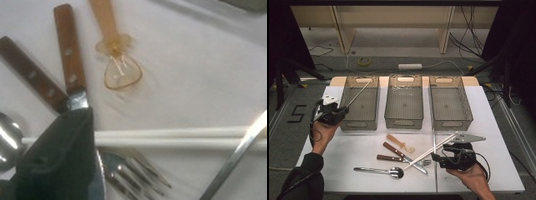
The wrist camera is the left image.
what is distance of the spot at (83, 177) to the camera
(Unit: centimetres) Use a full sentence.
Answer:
Along the camera's viewing axis, the spot at (83, 177) is 8.8cm out.
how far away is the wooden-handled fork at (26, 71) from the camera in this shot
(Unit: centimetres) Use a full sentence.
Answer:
From the lens, the wooden-handled fork at (26, 71) is about 24.5cm away.
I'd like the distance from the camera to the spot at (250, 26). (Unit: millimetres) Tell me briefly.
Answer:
From the lens, the spot at (250, 26) is about 222mm away.
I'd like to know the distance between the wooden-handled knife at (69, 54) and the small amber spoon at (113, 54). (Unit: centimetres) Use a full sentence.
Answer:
The distance separating the wooden-handled knife at (69, 54) and the small amber spoon at (113, 54) is roughly 3.6cm.
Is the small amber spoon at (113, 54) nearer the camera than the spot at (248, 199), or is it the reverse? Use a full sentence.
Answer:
Of the two, the small amber spoon at (113, 54) and the spot at (248, 199), the one nearest the camera is the spot at (248, 199).
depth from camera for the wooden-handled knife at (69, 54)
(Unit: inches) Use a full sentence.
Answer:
The wooden-handled knife at (69, 54) lies at roughly 9.6in from the camera.
